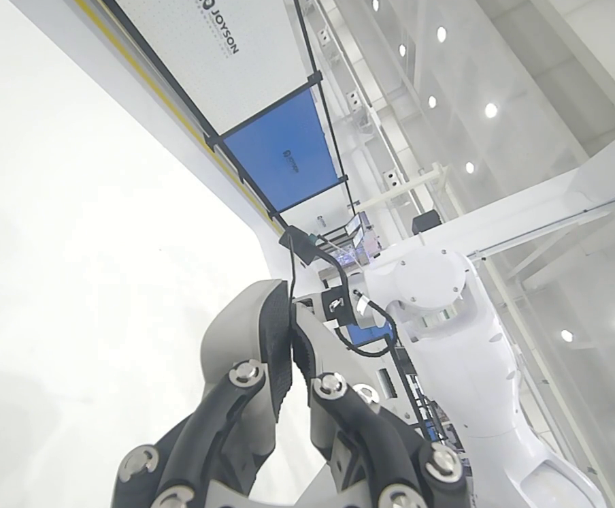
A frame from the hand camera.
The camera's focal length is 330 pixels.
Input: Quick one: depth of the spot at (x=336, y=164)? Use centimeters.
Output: It's roughly 294.5 cm from the lens.
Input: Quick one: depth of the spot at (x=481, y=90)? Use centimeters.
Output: It's roughly 397.7 cm from the lens.
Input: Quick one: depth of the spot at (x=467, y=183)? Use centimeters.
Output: It's roughly 447.5 cm from the lens.
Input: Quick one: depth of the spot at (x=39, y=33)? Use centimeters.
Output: It's roughly 33.9 cm from the lens.
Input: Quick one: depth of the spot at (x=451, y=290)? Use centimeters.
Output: It's roughly 34.5 cm from the lens.
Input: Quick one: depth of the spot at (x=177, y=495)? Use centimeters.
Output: It's roughly 5.2 cm from the lens.
